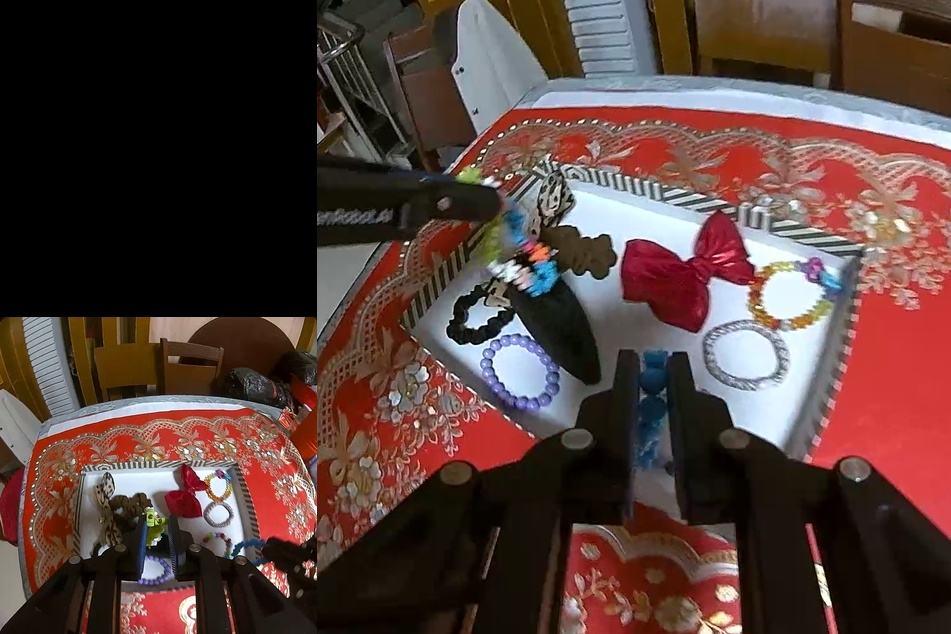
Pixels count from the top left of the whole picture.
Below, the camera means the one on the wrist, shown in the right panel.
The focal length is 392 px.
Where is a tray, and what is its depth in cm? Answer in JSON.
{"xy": [839, 337], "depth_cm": 24.5}
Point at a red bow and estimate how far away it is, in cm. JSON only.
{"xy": [686, 281], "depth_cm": 29.4}
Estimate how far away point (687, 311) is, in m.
0.287
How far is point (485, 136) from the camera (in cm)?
54.7
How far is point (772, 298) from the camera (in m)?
0.293
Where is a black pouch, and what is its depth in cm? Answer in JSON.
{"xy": [564, 330], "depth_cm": 25.8}
